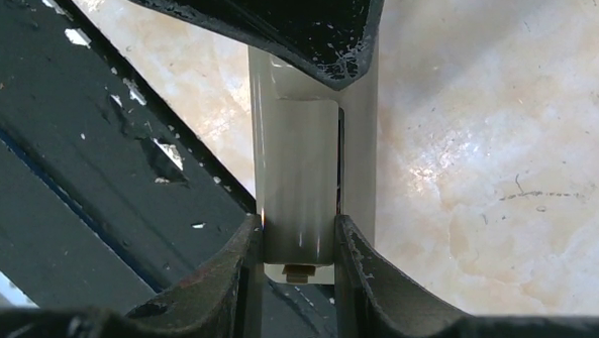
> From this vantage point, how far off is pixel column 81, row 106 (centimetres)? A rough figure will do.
Approximately 19 cm.
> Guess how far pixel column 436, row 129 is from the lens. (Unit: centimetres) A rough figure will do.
It's about 18 cm away.
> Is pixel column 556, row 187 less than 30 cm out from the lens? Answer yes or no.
Yes
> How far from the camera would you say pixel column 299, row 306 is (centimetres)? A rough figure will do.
It's roughly 21 cm from the lens.
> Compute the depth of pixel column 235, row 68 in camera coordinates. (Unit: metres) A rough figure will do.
It's 0.18 m away.
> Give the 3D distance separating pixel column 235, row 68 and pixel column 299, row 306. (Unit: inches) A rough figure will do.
It comes to 4 in.
